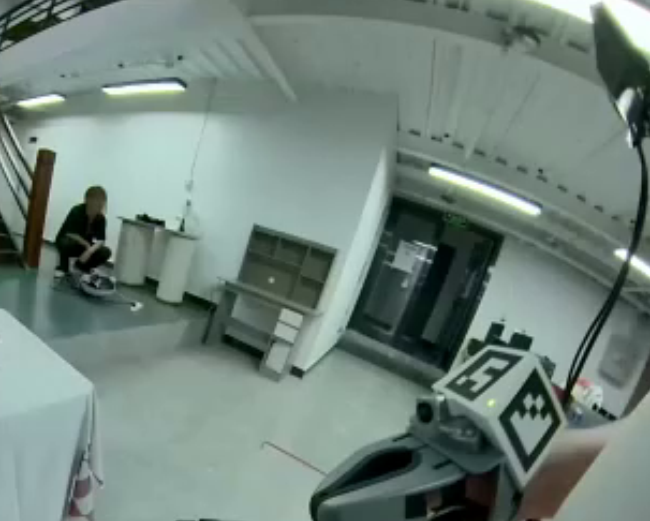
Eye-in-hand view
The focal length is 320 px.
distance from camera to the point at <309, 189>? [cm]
327.7 cm

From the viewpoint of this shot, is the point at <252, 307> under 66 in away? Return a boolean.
False

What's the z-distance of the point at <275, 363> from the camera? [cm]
284.7 cm

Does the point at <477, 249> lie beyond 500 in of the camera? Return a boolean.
False

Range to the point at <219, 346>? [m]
3.108 m

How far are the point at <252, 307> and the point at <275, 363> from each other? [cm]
65.9 cm

